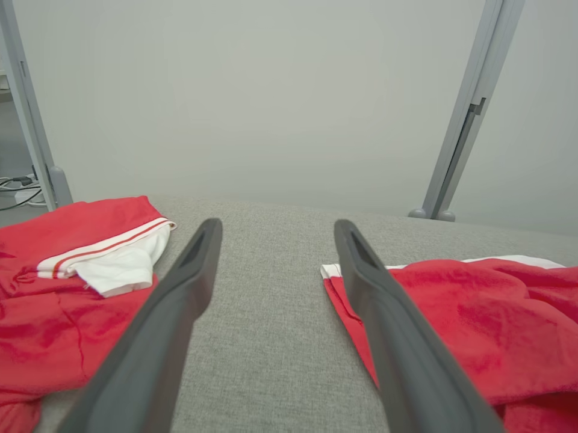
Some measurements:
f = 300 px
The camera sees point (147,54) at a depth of 23.6 in.
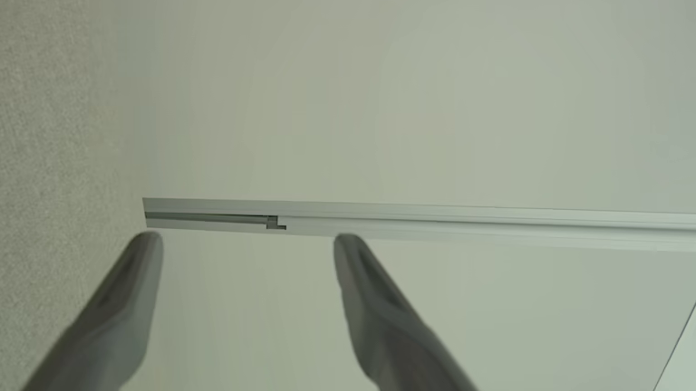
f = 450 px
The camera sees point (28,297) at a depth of 7.6 in.
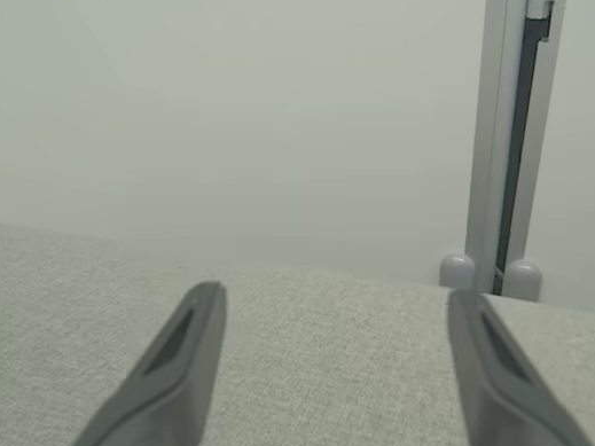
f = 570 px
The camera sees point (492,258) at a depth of 23.4 in.
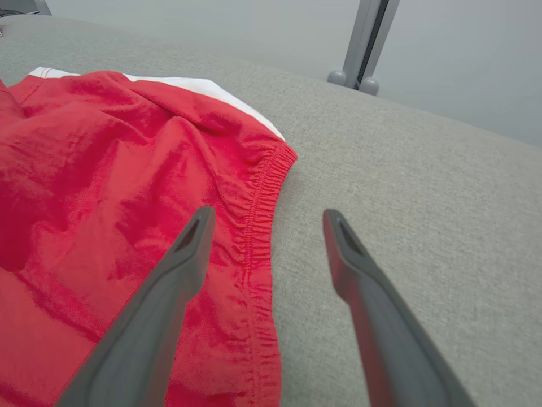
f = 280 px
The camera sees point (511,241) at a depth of 7.5 in.
